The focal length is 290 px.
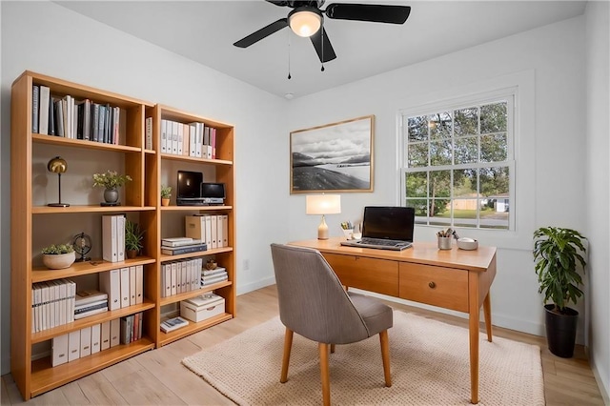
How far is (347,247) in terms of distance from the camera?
7.11 ft

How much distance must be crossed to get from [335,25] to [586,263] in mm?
2721

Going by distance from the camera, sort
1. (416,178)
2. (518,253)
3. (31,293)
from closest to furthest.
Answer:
1. (31,293)
2. (518,253)
3. (416,178)

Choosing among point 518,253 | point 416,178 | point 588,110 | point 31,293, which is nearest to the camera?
point 31,293

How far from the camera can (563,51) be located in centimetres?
234

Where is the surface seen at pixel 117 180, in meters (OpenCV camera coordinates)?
(-1.45, -0.17, 2.24)

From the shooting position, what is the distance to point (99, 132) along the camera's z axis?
6.96ft

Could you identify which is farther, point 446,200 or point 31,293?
point 446,200

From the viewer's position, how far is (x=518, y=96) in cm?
256

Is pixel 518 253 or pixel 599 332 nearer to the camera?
pixel 599 332

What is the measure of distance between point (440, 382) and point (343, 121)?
9.42ft

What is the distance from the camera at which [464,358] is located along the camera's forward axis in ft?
6.79

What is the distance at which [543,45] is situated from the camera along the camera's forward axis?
2424 millimetres

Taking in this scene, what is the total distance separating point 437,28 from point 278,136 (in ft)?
7.65

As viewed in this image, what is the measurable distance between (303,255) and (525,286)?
2.25 metres

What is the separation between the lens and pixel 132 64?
2.60 m

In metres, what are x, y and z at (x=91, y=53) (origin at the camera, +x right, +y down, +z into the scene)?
(-1.73, -1.21, 2.34)

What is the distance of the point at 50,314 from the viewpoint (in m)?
1.86

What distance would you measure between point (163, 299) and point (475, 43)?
3.61 metres

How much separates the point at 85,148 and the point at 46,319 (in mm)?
1245

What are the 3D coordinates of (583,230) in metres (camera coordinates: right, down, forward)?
(2.18, 0.21, 2.27)

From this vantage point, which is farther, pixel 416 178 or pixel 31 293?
pixel 416 178

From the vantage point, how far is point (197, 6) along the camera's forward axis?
2.19 meters
